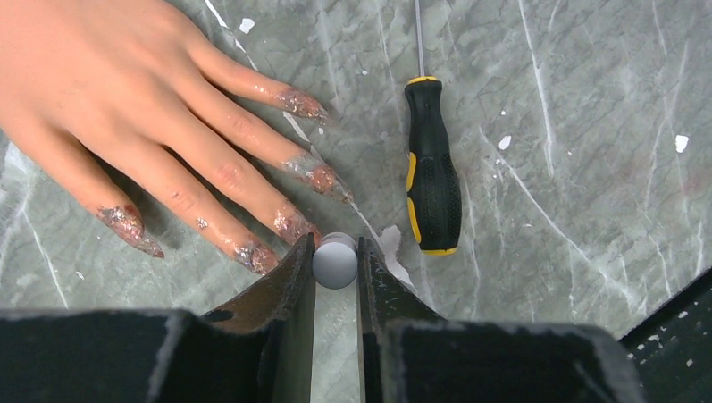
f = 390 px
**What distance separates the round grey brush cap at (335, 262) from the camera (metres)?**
0.112 metres, roughly.

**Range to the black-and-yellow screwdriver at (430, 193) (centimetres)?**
About 17.7 centimetres.

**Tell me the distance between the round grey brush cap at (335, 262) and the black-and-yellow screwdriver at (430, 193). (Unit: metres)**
Looks like 0.079 metres.

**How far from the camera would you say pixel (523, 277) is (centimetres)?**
About 21.0 centimetres from the camera.

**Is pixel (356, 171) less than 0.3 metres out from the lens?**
yes

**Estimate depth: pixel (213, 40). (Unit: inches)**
Roughly 7.2 inches.

